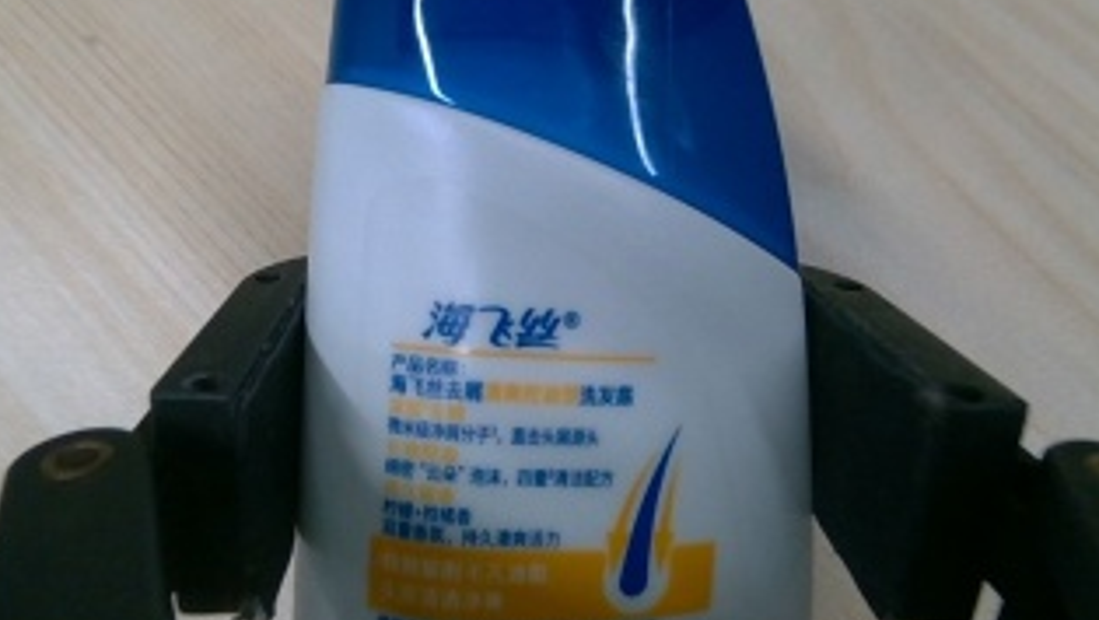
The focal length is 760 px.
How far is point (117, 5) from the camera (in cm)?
15.3
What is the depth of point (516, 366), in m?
0.073
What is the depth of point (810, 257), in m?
0.139
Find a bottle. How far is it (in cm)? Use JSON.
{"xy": [558, 429], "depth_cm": 7.2}
